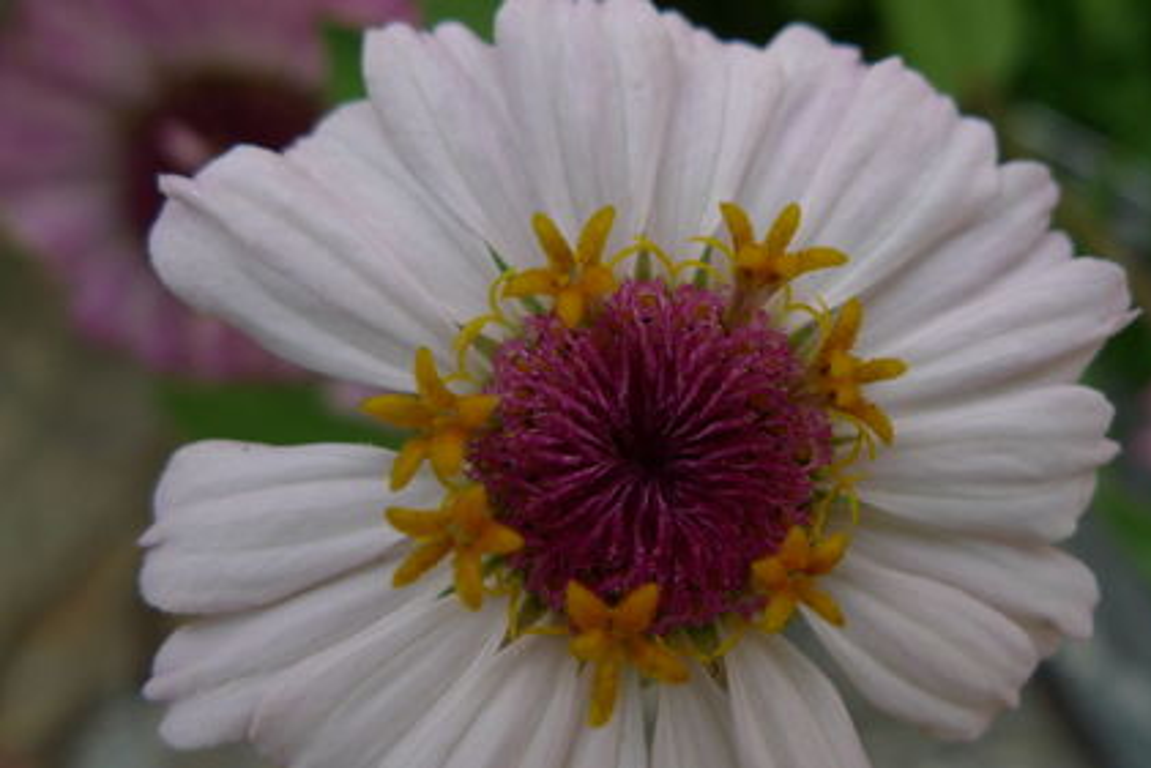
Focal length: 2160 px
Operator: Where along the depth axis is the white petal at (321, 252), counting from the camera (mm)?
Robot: 138
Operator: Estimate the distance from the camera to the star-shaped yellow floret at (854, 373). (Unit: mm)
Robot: 140
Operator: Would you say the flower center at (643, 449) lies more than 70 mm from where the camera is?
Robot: Yes
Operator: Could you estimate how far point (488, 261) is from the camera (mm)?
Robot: 145
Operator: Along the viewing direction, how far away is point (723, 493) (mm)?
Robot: 144
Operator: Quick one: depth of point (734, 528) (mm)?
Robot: 144
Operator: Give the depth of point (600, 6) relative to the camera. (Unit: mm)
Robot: 144
